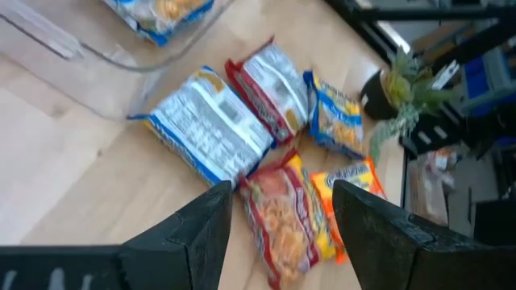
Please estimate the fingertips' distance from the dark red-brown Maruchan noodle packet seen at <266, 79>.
252 millimetres.
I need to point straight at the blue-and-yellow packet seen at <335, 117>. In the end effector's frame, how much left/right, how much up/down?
96 millimetres right; 31 millimetres down.
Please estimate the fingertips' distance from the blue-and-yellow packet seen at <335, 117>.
286 millimetres.
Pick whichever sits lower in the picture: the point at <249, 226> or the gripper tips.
The point at <249, 226>.
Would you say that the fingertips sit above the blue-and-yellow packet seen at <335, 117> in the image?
No.
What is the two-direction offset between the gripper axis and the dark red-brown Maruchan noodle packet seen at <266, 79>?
3 millimetres left; 23 millimetres up.
